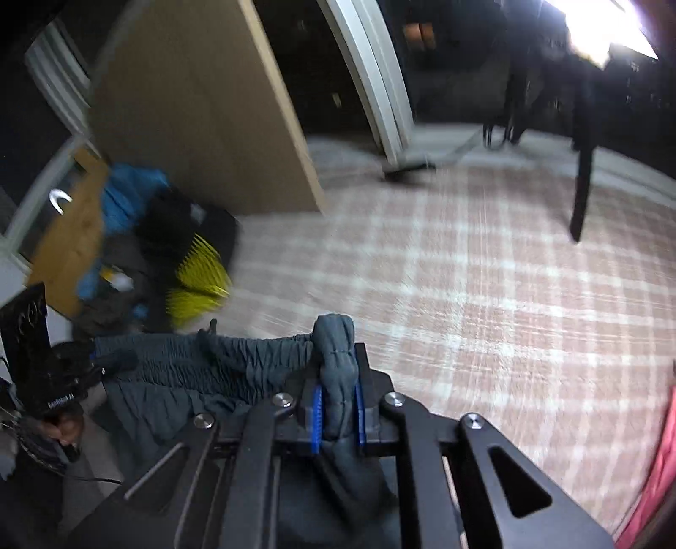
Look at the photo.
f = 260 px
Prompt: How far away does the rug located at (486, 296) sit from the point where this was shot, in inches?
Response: about 9.4 inches

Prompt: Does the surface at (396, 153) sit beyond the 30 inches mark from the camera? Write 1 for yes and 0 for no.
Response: 0

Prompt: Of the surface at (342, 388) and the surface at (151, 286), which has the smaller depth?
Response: the surface at (342, 388)

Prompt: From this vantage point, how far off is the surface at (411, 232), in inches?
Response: about 12.3 inches

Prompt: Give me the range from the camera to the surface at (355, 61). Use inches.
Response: about 11.3 inches

